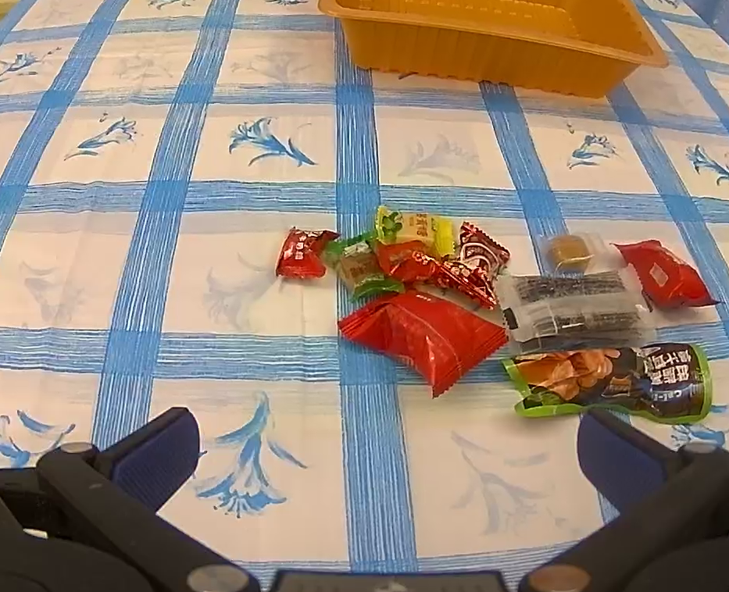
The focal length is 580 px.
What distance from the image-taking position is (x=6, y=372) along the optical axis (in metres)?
0.266

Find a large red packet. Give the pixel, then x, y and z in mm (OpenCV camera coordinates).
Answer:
[423, 335], at (27, 18, 261)

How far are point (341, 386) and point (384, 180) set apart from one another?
15.0 cm

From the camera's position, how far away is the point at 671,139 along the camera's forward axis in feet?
1.404

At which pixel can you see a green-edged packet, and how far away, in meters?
(616, 379), 0.265 meters

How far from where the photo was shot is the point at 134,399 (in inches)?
10.51

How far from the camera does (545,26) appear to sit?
0.514m

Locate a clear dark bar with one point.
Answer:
[573, 305]

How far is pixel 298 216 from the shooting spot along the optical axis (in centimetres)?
34.5

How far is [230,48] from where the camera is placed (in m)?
0.452

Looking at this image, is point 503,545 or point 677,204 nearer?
point 503,545

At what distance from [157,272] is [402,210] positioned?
151 millimetres

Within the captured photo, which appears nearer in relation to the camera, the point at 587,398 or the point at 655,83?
the point at 587,398

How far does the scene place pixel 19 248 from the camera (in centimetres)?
31.4

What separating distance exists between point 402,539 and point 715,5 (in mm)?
1014

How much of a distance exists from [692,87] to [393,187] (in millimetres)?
356

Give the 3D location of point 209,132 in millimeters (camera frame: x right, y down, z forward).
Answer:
(-109, -113, 387)

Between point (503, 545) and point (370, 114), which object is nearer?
point (503, 545)

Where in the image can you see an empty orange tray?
(630, 48)

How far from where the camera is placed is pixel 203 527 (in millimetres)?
234

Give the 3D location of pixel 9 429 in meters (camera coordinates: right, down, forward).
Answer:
(-0.178, 0.068, 0.248)
